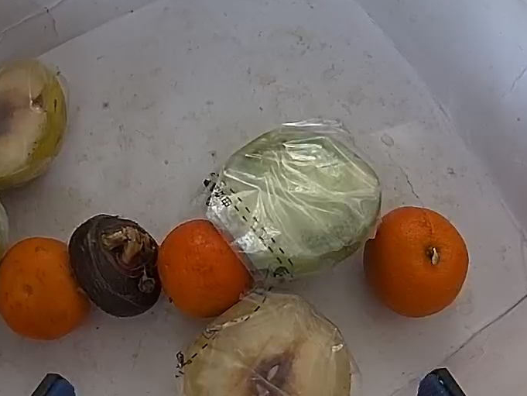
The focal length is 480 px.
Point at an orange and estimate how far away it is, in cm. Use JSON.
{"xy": [415, 254], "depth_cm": 17.5}
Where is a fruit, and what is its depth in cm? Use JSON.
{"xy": [268, 373], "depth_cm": 16.8}
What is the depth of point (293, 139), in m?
0.189
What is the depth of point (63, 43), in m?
0.233
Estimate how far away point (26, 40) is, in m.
0.218
